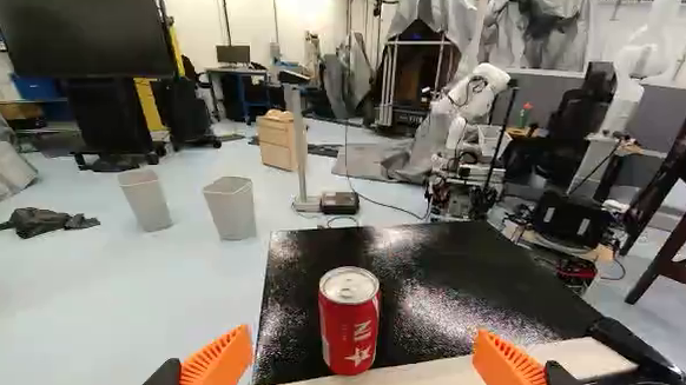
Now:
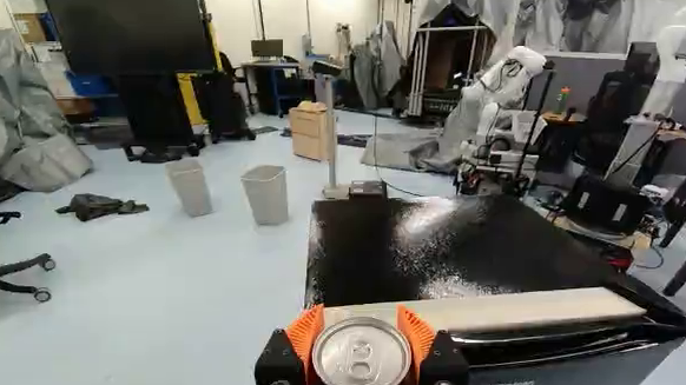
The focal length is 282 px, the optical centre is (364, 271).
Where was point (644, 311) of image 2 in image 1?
[635, 366]
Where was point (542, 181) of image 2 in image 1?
[509, 193]
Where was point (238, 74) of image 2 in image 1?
[202, 80]
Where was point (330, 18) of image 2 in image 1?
[299, 26]
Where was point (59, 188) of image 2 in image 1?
out of view
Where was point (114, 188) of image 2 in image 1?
[62, 201]
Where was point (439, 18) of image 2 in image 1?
[406, 32]
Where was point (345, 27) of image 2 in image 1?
[315, 36]
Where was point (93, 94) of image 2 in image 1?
[40, 98]
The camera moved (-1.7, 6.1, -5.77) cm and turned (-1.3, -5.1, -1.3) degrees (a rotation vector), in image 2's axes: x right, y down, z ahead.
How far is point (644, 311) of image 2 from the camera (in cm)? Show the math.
Match in image 1: (635, 366)
Lens distortion: small
Corrected for the turn = (635, 366) rotated by (1.3, 5.1, 1.3) degrees = (683, 375)
Shift in y = 375 - 311 = 64 px
Pixels from centre = 375 - 271 = 104 px
Depth = (focal length × move down - pixels from centre × move ahead) / shift = (282 × 6.1 - 104 × (-5.77)) / 64 = (1720.2 - (-600.08)) / 64 = 2320.28 / 64 = 36.3 cm
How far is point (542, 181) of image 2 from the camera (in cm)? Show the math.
Match in image 1: (509, 193)
Lens distortion: small
Corrected for the turn = (509, 193) rotated by (1.3, 5.1, 1.3) degrees = (545, 186)
Shift in y = 186 - 181 = 5 px, too small to triangulate
Depth ≈ 271.0 cm
